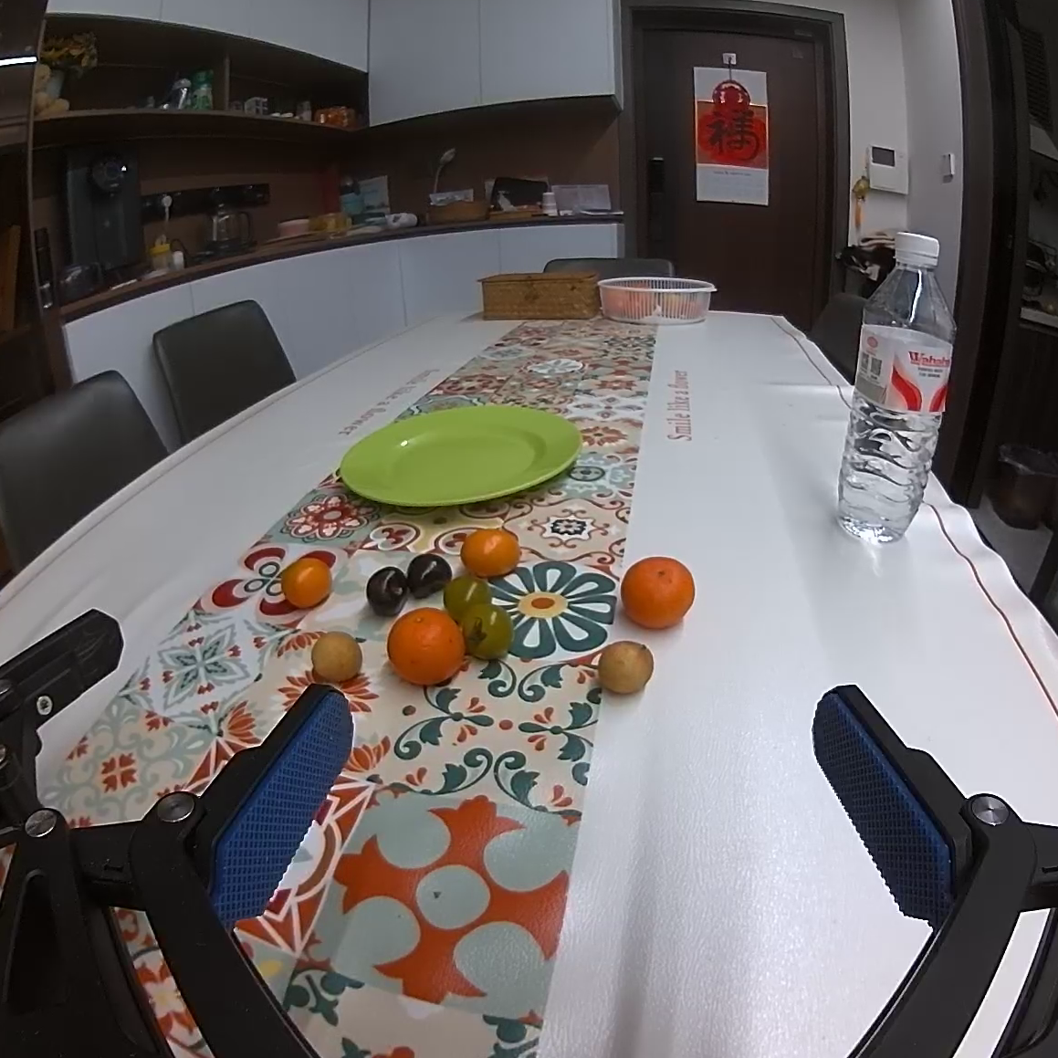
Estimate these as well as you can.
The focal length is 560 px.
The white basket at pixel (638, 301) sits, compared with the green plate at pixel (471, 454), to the right in the photo.
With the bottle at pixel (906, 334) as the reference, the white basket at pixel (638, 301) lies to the left in the picture.
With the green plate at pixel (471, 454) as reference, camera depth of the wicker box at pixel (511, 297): farther.
